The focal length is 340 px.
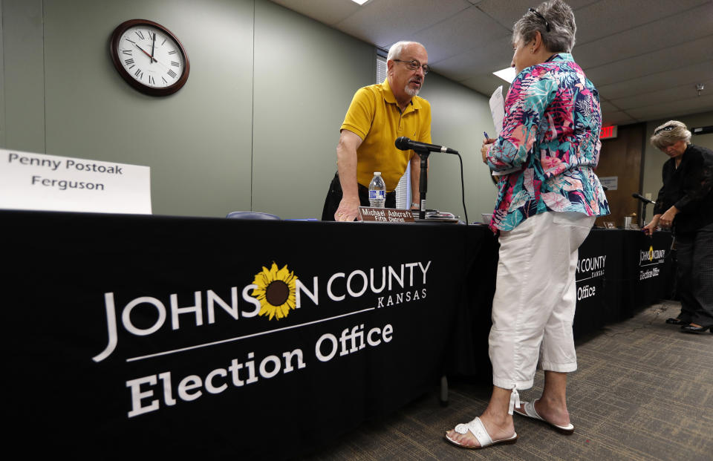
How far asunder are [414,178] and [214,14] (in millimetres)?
1978

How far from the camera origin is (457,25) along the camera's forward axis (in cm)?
303

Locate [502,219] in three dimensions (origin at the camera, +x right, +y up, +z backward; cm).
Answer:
(47, 4, -110)

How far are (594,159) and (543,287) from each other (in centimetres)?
44

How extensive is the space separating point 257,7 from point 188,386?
9.59ft

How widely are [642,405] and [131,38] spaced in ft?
10.8

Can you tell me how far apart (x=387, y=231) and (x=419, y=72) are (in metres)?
0.89

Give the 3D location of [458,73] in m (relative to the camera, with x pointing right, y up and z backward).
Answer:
(1.21, 1.86, -4.05)

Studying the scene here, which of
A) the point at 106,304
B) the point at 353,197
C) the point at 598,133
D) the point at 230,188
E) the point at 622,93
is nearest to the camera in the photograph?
the point at 106,304

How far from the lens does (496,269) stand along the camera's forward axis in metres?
1.43

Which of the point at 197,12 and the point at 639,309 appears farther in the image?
the point at 639,309

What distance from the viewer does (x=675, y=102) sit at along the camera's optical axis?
4672mm

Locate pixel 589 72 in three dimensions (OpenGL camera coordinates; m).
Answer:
(2.63, 1.79, -3.85)

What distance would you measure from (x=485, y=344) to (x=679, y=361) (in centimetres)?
132

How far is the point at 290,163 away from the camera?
2.97 m

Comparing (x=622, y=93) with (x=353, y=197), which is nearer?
(x=353, y=197)

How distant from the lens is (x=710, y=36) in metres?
3.06

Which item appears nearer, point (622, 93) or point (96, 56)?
point (96, 56)

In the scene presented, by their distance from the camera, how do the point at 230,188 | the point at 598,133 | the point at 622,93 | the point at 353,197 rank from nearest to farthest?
1. the point at 598,133
2. the point at 353,197
3. the point at 230,188
4. the point at 622,93

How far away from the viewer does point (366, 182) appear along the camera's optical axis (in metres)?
1.67

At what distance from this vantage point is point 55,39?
195 centimetres

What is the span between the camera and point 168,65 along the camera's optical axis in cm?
232

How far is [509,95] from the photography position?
3.41 feet
